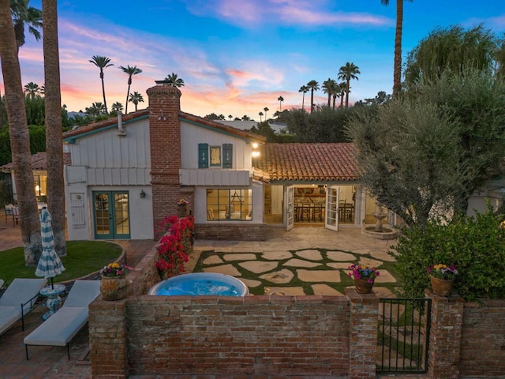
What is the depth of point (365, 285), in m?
4.41
